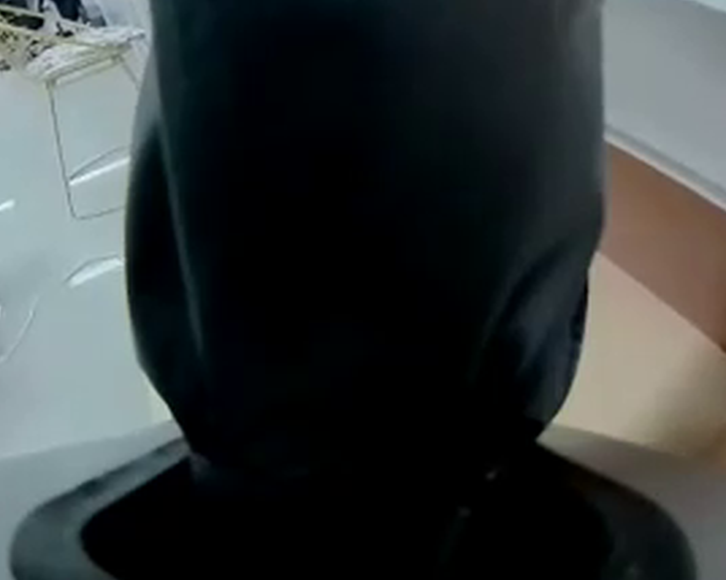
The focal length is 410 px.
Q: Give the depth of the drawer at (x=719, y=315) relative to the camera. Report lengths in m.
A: 0.214 m
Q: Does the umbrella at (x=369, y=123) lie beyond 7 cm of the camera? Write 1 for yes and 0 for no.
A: 0
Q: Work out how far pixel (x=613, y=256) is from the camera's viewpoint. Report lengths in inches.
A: 11.0 in
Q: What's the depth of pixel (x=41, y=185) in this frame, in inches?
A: 49.3 in
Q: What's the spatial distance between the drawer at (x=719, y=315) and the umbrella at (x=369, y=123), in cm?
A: 27.7 cm
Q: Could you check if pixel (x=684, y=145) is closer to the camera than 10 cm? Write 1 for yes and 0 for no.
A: 0
